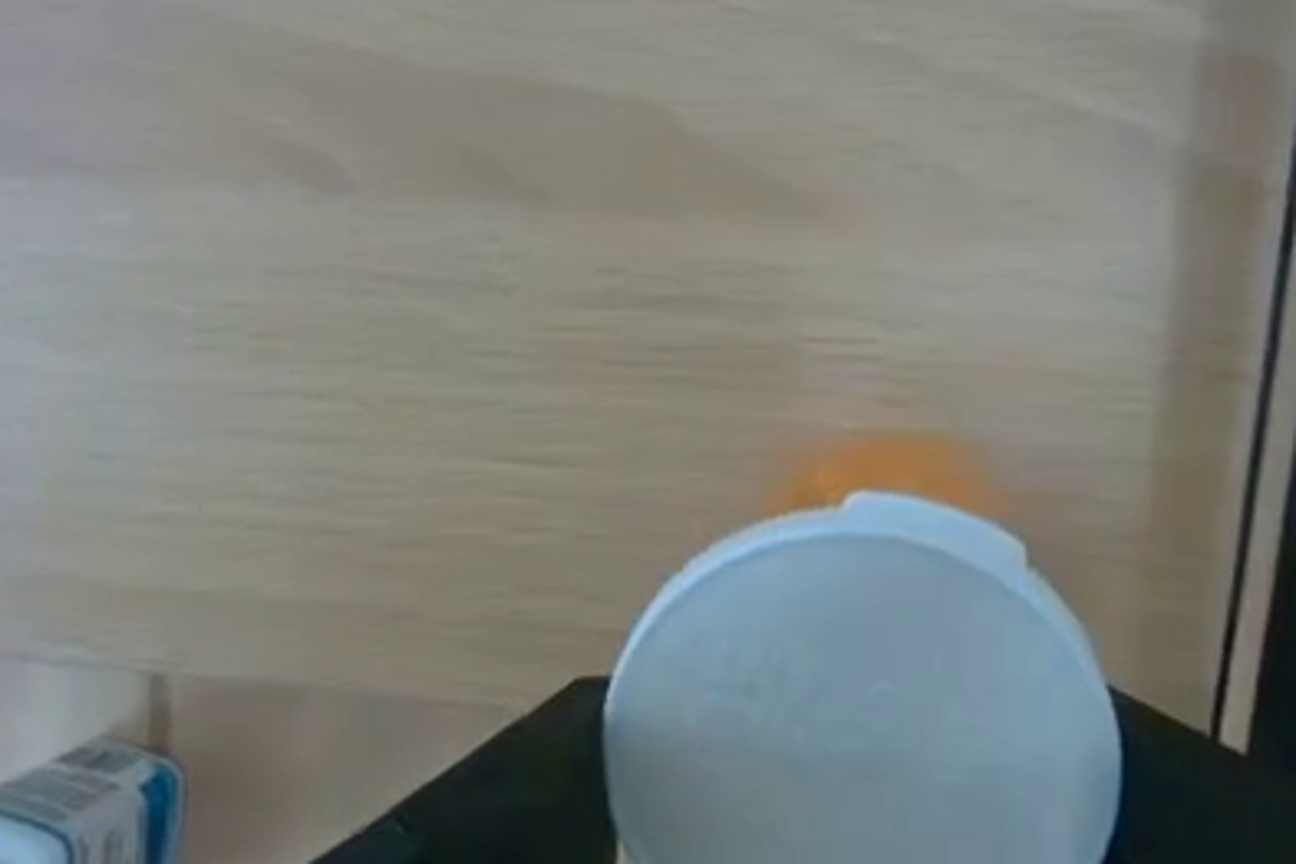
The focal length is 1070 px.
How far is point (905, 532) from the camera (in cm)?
8.9
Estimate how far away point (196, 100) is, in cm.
15.4
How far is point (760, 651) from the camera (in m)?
0.091
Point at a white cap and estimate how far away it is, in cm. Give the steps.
Location: (862, 756)
Edge pixels: (619, 825), (1102, 680)
Size in pixels = √((1102 − 619)² + (825 − 680)²) = 504 px
Actual size ≈ 4.4 cm
Distance = focal length × actual size / size in pixels = 1070 × 4.4 / 504 = 9.3 cm
